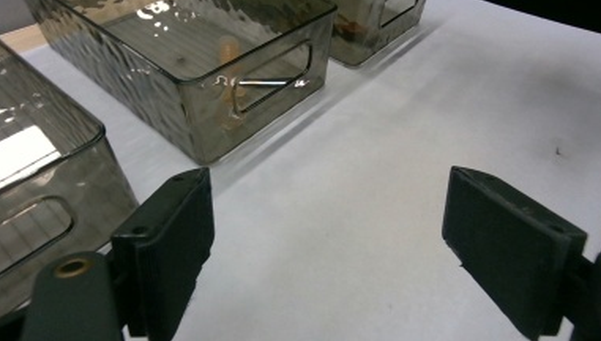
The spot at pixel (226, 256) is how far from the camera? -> About 211 mm
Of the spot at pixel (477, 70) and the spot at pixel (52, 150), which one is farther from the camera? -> The spot at pixel (477, 70)
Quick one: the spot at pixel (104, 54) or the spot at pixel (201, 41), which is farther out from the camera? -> The spot at pixel (201, 41)
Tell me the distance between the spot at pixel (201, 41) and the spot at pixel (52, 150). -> About 183 mm
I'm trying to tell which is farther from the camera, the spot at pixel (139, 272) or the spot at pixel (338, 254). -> The spot at pixel (338, 254)
